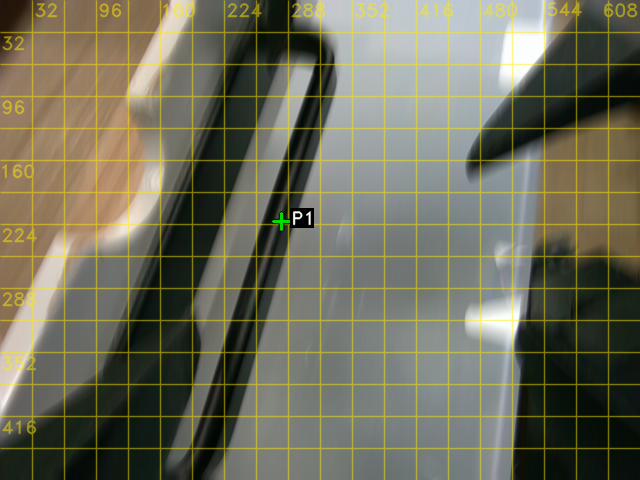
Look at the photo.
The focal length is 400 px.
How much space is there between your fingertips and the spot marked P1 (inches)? About 1.7 inches
